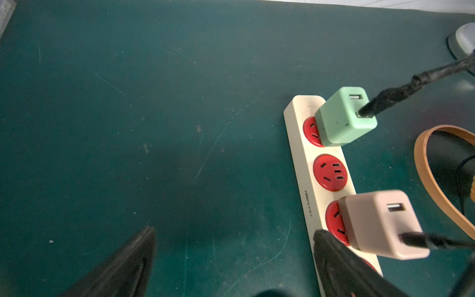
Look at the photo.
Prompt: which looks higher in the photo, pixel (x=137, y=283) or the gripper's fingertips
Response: The gripper's fingertips

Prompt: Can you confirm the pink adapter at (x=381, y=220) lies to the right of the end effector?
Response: Yep

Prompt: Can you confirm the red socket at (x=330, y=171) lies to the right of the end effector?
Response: Yep

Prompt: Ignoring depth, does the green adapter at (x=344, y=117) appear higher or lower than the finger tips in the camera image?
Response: Higher

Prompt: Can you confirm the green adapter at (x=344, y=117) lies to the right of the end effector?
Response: Yep

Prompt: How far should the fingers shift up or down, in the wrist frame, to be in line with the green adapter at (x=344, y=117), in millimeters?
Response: 41 mm up

